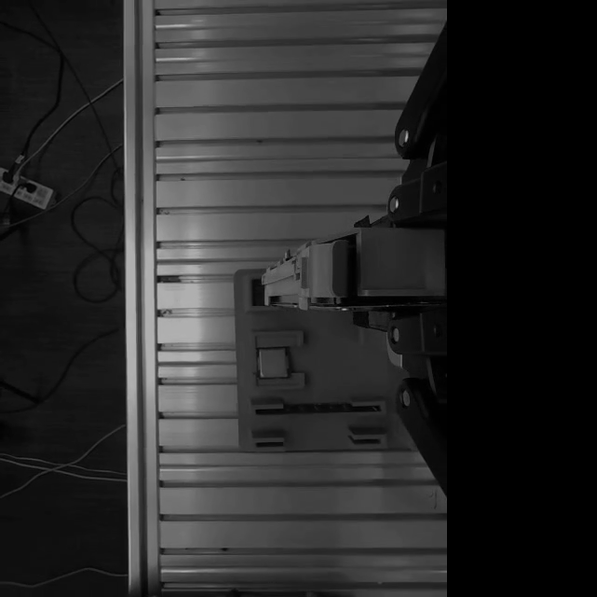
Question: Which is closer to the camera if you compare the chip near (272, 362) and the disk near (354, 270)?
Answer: disk

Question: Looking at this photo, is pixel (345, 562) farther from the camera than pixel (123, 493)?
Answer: No.

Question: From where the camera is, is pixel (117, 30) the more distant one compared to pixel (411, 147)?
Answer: Yes.

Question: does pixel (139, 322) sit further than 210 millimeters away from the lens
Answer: Yes.

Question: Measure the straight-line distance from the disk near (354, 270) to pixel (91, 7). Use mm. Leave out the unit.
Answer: 1669

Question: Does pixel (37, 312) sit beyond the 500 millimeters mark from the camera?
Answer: Yes.

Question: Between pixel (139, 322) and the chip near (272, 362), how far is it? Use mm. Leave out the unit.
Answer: 162

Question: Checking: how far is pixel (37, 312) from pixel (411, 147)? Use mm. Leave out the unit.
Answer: 1385

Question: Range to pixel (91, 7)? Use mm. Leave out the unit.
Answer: 1311

